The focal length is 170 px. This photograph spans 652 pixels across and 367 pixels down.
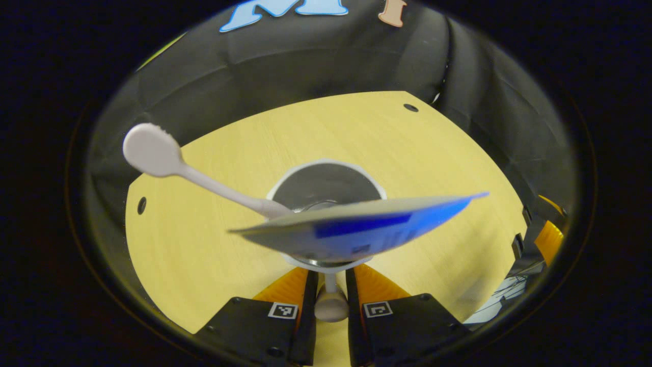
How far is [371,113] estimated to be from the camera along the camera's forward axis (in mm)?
406

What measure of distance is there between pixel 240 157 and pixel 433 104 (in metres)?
0.964

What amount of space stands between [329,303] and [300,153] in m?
0.289

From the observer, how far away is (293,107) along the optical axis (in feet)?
1.323

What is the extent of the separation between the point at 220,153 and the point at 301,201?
305 mm

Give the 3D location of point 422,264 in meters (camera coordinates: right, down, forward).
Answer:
(0.152, 0.138, 0.207)

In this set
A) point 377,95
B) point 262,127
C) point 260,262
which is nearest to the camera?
point 260,262

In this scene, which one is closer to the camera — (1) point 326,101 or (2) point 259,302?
(2) point 259,302

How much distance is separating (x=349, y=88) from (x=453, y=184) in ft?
1.710

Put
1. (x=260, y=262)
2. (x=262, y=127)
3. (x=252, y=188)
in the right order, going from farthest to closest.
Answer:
(x=262, y=127) → (x=252, y=188) → (x=260, y=262)

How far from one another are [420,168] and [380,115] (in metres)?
0.213

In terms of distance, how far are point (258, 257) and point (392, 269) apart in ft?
0.660

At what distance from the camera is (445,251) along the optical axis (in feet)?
0.709

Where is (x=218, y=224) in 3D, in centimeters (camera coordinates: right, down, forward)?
(-18.7, 6.7, 22.7)

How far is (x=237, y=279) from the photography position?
18.4 cm

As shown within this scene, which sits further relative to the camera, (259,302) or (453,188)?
(453,188)

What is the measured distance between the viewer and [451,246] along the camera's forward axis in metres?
0.220

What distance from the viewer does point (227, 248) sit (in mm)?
208

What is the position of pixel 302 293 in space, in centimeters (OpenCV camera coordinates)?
(-1.7, 7.6, 8.5)

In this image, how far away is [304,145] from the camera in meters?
0.322

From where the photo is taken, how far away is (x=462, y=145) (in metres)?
0.383

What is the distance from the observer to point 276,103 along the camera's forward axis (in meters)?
0.481

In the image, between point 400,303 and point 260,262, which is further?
point 260,262
